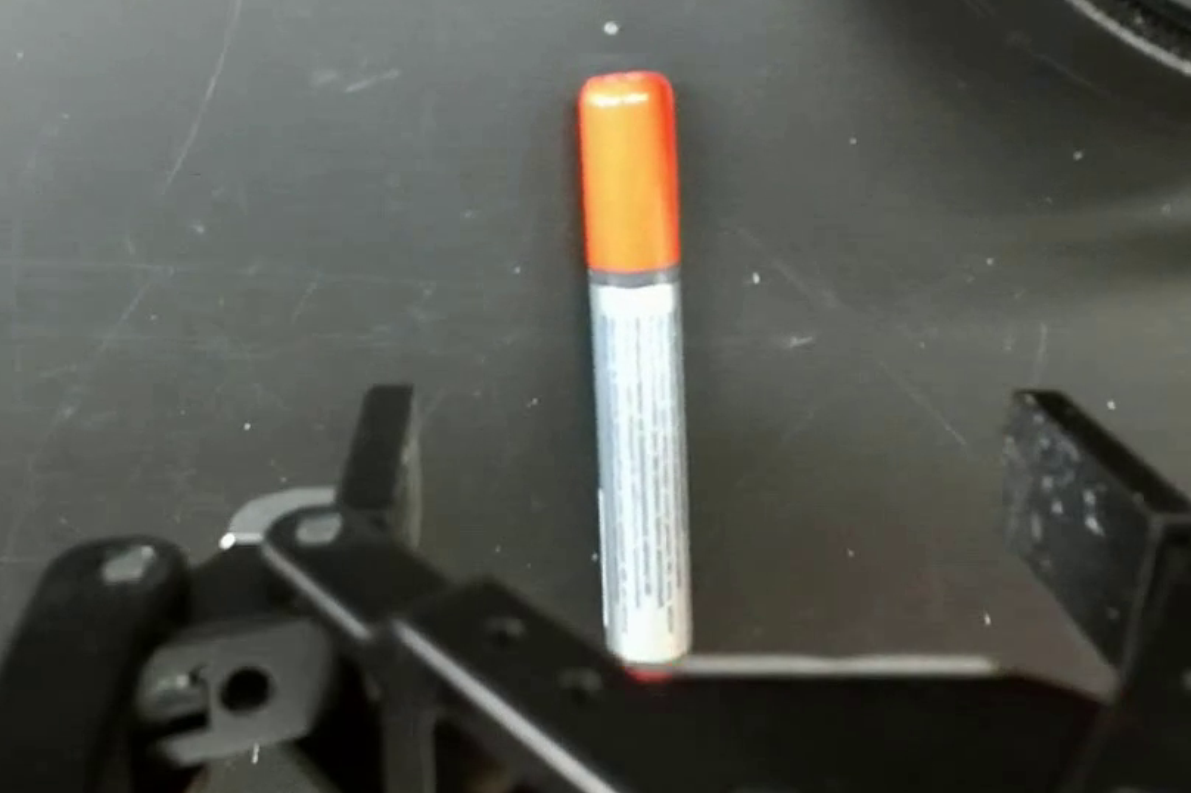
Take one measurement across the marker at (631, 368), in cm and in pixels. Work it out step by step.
Actual span ≈ 1.8 cm
Endpoints: (593, 370), (682, 366)
Span in pixels = sqrt((682 - 593)^2 + (370 - 366)^2) = 89 px
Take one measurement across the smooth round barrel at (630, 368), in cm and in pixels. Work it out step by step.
Actual span ≈ 1.8 cm
Endpoints: (592, 370), (681, 366)
Span in pixels = sqrt((681 - 592)^2 + (370 - 366)^2) = 89 px
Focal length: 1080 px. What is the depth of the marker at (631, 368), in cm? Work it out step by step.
Depth = focal length * actual span / span in pixels = 1080 * 1.8 / 89 = 21.8 cm
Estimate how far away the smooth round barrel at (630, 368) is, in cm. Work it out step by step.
Depth = focal length * actual span / span in pixels = 1080 * 1.8 / 89 = 21.8 cm
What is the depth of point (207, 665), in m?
0.110
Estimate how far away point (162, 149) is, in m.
0.214
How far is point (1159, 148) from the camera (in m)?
0.224
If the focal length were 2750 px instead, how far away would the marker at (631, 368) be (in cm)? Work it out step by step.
Depth = focal length * actual span / span in pixels = 2750 * 1.8 / 89 = 55.6 cm
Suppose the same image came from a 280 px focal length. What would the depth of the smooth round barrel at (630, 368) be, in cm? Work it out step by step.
Depth = focal length * actual span / span in pixels = 280 * 1.8 / 89 = 5.7 cm
